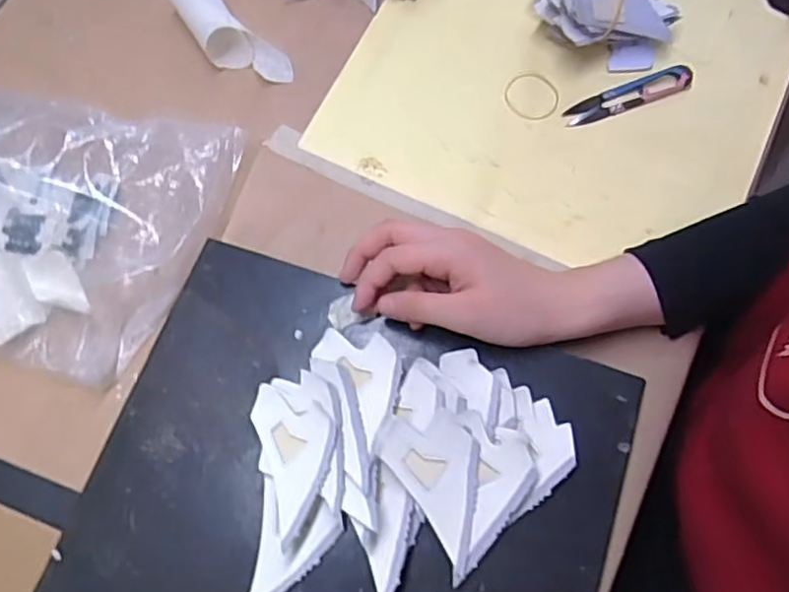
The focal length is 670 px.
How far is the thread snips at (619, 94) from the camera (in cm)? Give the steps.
Opposite edges: (564, 119), (692, 73)
True size ~ 10.5 cm
Size in the image = sqrt((692 - 564)**2 + (119 - 73)**2) = 136 px
Distance = focal length * true size / size in the image = 670 * 10.5 / 136 = 51.7 cm
